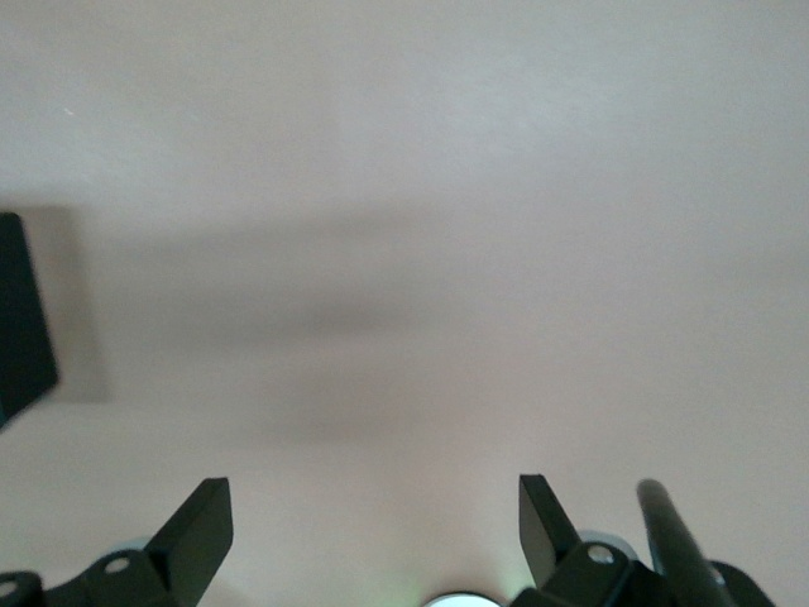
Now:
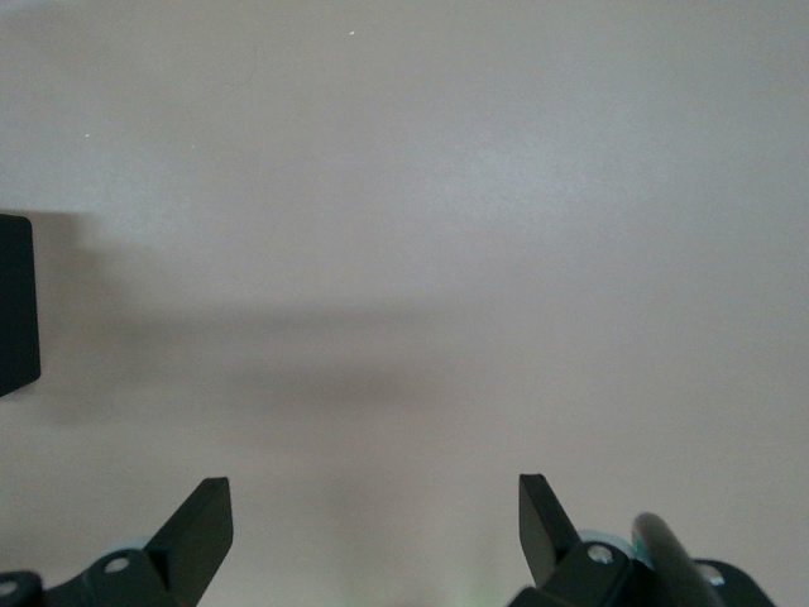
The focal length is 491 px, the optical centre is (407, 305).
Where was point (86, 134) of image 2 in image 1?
[68, 110]
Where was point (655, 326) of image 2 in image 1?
[718, 293]
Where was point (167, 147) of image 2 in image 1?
[165, 120]
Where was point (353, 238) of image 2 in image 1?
[386, 214]
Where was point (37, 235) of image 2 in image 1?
[30, 231]
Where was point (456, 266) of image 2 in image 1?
[503, 239]
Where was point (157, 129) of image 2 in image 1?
[151, 100]
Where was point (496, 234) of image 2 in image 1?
[546, 202]
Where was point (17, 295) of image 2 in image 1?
[19, 300]
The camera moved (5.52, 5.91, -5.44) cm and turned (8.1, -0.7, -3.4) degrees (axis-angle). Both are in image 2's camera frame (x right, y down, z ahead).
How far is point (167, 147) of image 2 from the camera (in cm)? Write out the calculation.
Match in image 1: (165, 120)
Lens distortion: small
Corrected for the turn = (165, 120) rotated by (-8.1, 0.7, 3.4) degrees = (191, 184)
Parallax in y = 184 - 147 = 37 px
Pixels from centre = 184 - 305 = -121 px
Depth = (focal length * move down - pixels from centre * move ahead) / parallax = (491 * 5.91 - (-121) * (-5.44)) / 37 = (2901.81 - 658.24) / 37 = 2243.57 / 37 = 60.6 cm
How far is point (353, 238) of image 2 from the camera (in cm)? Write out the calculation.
Match in image 1: (386, 214)
Lens distortion: small
Corrected for the turn = (386, 214) rotated by (-8.1, 0.7, 3.4) degrees = (396, 284)
Parallax in y = 284 - 238 = 46 px
Pixels from centre = 284 - 305 = -21 px
Depth = (focal length * move down - pixels from centre * move ahead) / parallax = (491 * 5.91 - (-21) * (-5.44)) / 46 = (2901.81 - 114.24) / 46 = 2787.57 / 46 = 60.6 cm
